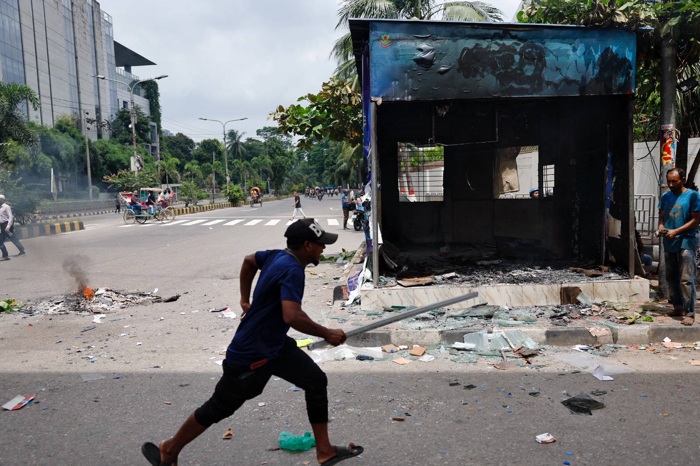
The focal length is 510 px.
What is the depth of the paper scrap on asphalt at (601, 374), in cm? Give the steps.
Edges: (598, 365), (611, 380)
Physical size ≈ 16.3 cm
Size in pixels = √((611 − 598)² + (380 − 365)²) = 20 px
Depth = focal length × physical size ÷ size in pixels = 510 × 16.3 ÷ 20 = 415.6 cm
